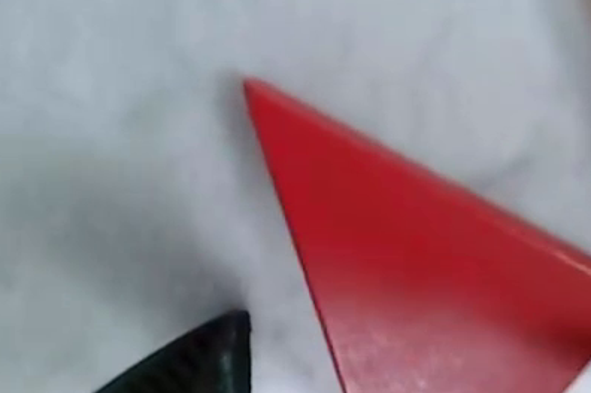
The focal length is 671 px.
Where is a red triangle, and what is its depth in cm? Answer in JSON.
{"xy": [440, 304], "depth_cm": 11.6}
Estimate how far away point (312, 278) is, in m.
0.116
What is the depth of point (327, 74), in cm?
10.5
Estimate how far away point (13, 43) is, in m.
0.104
